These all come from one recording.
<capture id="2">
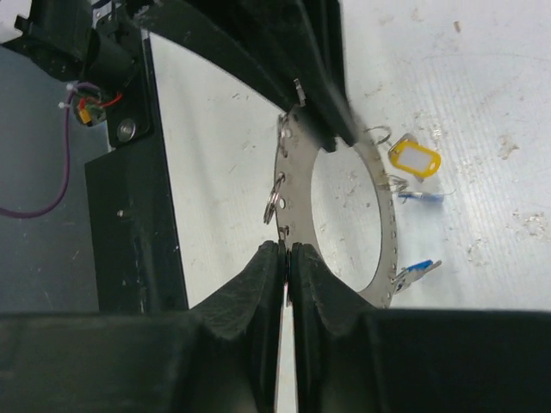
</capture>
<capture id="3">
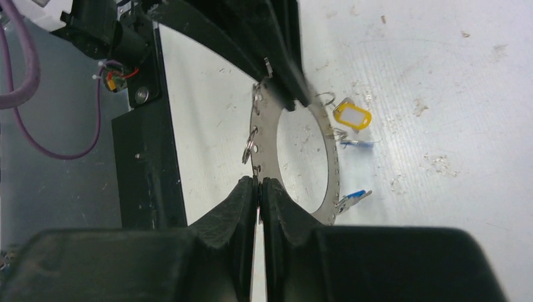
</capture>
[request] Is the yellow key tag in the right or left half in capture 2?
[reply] right
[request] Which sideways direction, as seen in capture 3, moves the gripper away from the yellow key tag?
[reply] left
